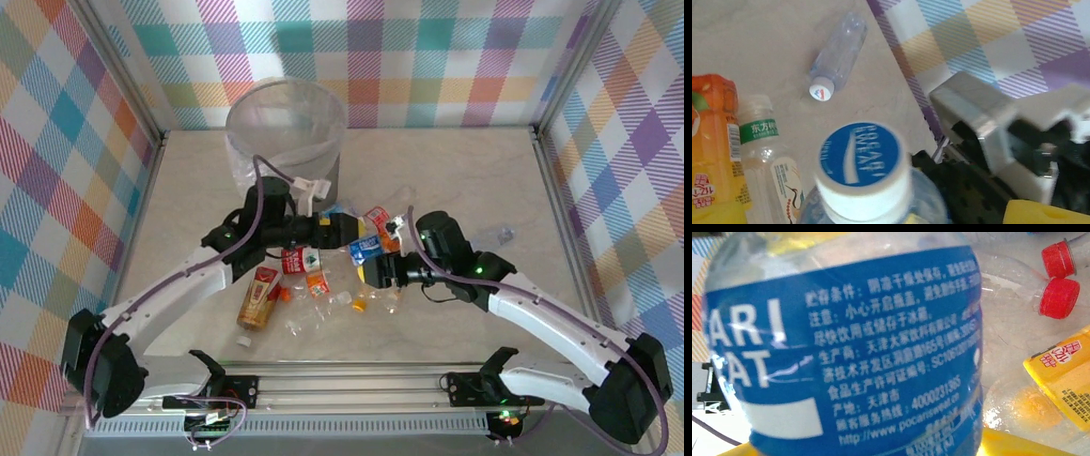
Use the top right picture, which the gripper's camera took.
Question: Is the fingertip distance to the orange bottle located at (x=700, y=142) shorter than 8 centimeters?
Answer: Nope.

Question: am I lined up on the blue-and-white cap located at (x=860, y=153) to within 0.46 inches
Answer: Nope.

